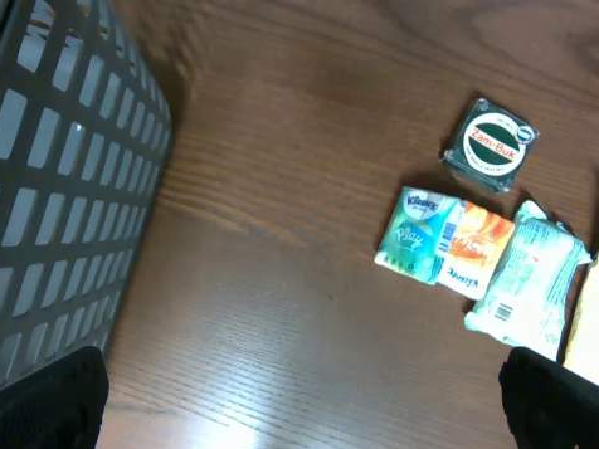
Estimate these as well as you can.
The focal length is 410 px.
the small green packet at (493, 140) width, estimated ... 6 cm.
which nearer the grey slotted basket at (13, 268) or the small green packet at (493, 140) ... The grey slotted basket.
